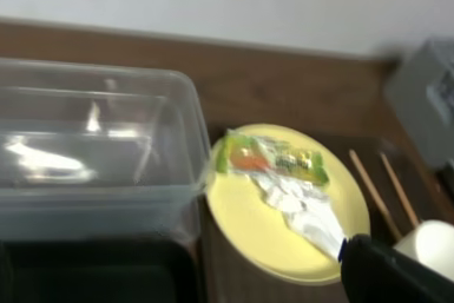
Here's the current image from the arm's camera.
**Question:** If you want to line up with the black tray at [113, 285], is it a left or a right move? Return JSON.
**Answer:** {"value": "left"}

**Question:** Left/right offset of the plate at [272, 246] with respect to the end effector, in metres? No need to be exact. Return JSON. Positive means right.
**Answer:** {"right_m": 0.10}

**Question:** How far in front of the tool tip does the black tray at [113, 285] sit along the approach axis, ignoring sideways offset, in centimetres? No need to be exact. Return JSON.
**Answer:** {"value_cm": 17}

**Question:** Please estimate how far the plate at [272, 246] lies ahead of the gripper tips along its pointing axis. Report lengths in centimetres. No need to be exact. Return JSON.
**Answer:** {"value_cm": 22}

